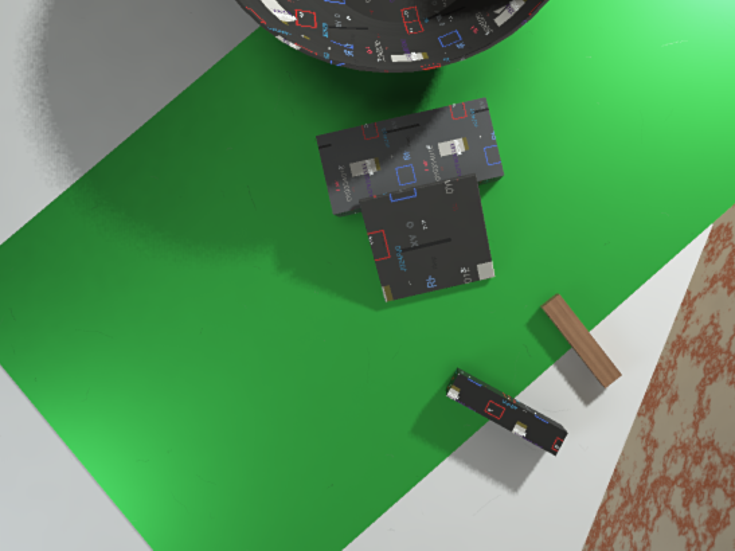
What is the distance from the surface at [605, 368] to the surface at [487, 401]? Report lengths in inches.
3.3 inches.
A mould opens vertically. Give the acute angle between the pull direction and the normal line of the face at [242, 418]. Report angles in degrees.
0°.
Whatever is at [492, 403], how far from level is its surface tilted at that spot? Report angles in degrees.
0°.
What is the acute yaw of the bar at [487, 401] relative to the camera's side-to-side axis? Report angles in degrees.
29°.
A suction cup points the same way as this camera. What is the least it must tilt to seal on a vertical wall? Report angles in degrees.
84°.
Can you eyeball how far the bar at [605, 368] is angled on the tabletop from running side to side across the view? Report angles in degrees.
52°.
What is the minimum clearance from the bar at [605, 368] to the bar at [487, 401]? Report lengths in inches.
1.5 inches.
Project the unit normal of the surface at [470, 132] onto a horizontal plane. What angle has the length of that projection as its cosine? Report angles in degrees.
90°.
